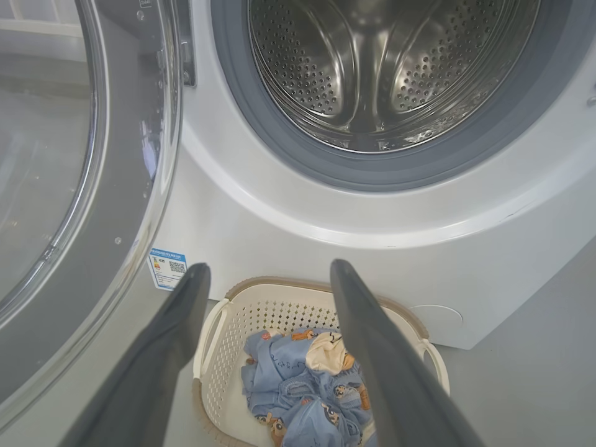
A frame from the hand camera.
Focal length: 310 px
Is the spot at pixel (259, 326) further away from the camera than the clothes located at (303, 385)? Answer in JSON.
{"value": true}
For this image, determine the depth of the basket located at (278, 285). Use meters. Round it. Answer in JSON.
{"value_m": 0.46}
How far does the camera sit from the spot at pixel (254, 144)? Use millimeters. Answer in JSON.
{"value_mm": 346}
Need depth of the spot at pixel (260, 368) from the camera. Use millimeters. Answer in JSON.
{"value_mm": 427}
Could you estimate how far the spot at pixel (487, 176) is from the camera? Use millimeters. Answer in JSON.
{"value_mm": 342}
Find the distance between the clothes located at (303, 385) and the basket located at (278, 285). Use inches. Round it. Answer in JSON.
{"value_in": 5}
